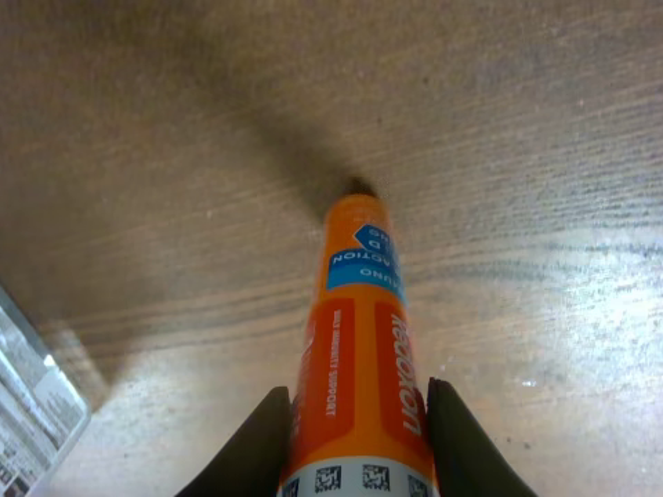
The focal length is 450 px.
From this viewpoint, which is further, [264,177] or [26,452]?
[26,452]

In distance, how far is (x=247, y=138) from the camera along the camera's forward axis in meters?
0.180

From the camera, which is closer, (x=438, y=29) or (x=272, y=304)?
(x=438, y=29)

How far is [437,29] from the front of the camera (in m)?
0.155

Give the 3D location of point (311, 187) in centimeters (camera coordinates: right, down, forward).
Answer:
(-0.8, -2.6, 18.7)

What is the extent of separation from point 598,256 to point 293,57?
14.9cm

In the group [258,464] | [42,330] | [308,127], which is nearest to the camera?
[258,464]

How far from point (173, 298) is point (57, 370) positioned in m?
0.083

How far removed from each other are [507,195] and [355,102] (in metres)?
0.071

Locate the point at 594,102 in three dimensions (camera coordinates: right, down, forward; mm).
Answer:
(96, -53, 160)

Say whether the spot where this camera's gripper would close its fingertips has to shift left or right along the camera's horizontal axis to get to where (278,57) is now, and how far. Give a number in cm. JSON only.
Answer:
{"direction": "left", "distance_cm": 2.1}

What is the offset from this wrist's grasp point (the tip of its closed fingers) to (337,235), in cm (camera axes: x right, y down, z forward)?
(0.0, -3.9, 5.0)

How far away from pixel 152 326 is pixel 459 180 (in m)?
0.166

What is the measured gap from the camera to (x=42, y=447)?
221mm

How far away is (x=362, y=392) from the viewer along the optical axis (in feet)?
0.265

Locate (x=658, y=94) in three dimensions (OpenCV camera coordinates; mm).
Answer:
(117, -55, 156)

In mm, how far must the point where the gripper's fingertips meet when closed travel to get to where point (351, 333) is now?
17

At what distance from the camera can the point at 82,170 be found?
0.194 m

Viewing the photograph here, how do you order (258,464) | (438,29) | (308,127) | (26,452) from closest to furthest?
(258,464)
(438,29)
(308,127)
(26,452)

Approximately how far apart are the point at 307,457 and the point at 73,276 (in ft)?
0.632

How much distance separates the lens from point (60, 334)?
0.240 meters

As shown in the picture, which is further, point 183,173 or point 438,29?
point 183,173

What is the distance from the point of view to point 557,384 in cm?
22.0

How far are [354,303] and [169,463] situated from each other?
23.7cm

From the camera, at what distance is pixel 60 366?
0.244 m

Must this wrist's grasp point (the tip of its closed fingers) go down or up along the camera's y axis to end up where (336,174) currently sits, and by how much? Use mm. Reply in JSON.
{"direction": "up", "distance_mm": 65}

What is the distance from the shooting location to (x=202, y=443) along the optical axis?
0.268 metres
